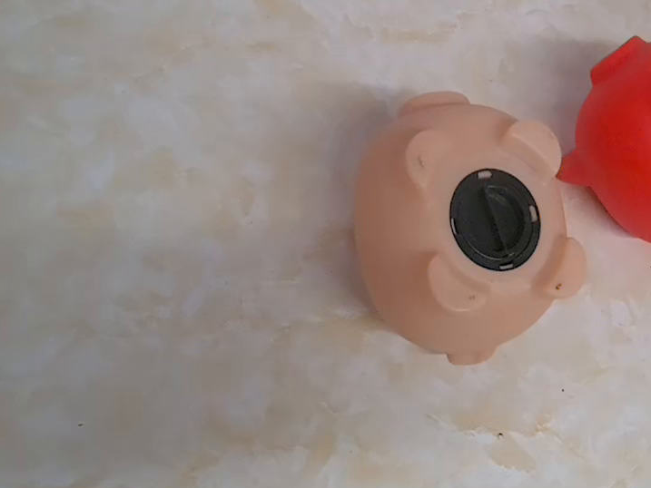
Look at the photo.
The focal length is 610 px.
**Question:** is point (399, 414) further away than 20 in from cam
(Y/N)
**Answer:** N

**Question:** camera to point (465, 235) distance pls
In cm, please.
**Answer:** About 25.5 cm.

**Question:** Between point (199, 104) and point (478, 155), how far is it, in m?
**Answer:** Approximately 0.184 m.

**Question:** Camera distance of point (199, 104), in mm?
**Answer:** The depth is 383 mm.

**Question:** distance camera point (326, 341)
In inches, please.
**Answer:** The camera is 13.0 in from point (326, 341).

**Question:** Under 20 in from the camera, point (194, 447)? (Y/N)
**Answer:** Y

